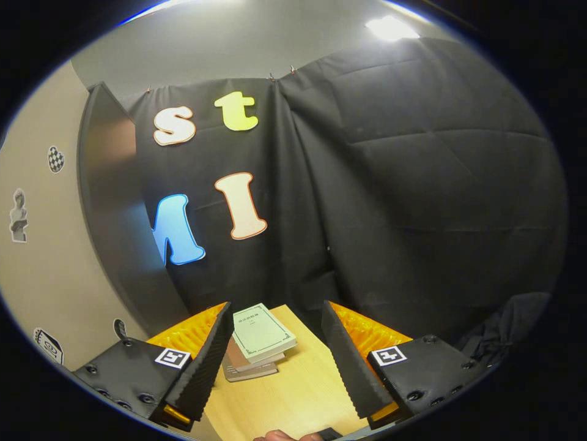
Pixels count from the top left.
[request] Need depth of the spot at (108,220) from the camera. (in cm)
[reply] 23.5
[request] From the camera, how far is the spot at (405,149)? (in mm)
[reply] 547
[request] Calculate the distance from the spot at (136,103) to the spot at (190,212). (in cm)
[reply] 68.0
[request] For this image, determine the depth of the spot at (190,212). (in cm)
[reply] 64.7
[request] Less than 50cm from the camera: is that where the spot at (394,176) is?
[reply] No
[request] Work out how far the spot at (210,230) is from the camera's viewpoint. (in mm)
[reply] 685
